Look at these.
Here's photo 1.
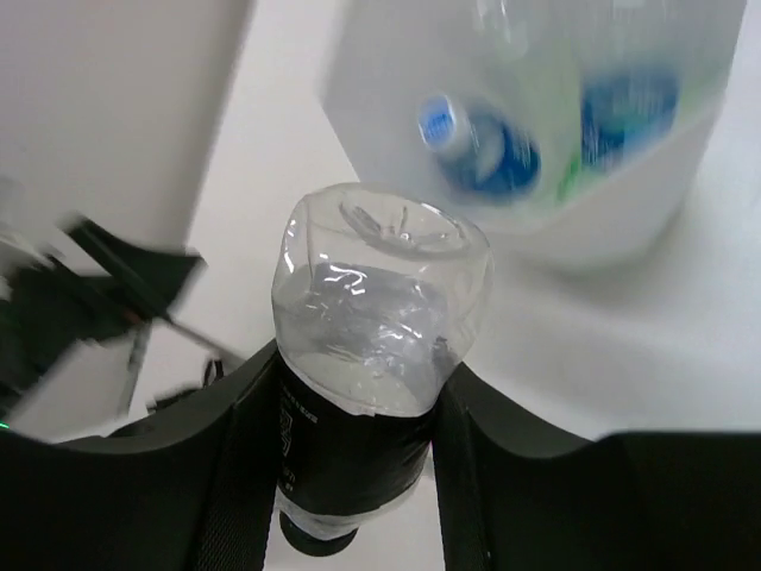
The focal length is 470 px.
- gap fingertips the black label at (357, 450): 1.8 inches
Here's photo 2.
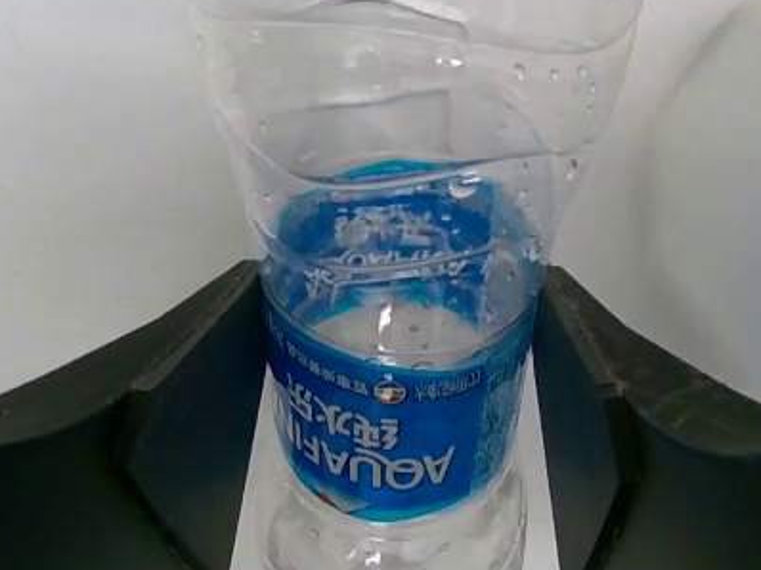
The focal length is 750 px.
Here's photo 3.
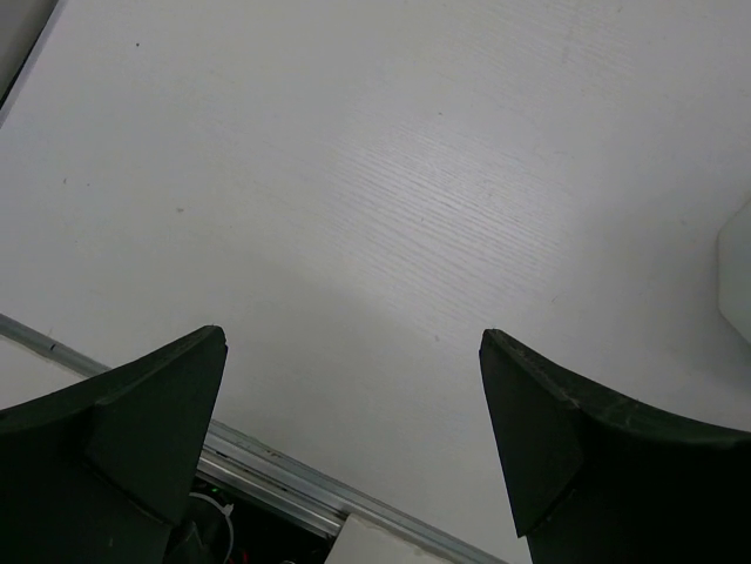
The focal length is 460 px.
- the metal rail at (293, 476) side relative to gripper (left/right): Left
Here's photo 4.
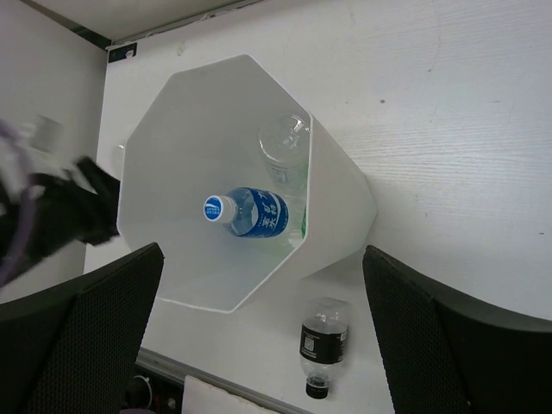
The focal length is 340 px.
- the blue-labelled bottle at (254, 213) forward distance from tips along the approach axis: 6.7 inches
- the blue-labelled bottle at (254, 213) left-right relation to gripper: Left
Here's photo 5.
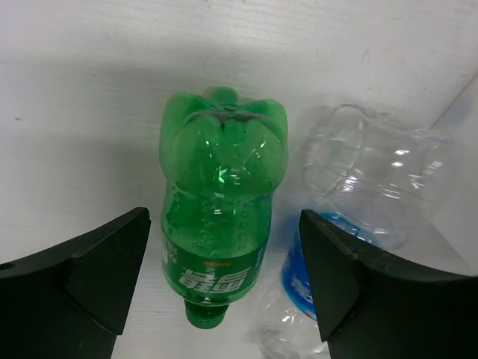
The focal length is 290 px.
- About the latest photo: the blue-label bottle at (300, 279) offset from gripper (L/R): Right by 1.7 inches
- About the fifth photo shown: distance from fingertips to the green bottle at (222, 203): 0.9 inches
